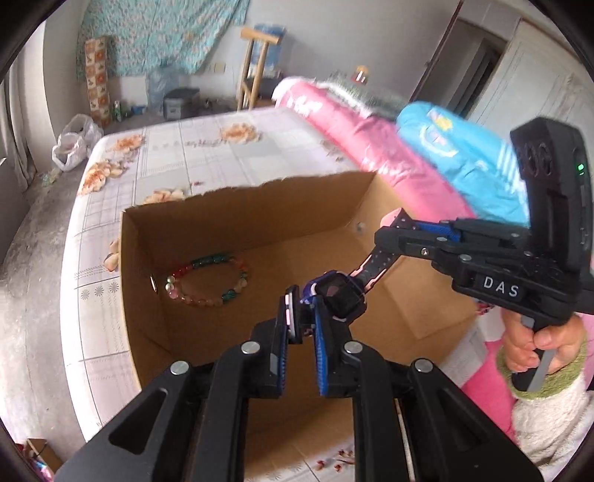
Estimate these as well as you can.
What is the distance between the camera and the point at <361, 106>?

24.7in, roughly.

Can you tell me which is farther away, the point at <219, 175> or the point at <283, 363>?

The point at <219, 175> is the farther one.

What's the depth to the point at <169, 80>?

Maybe 43.6in.

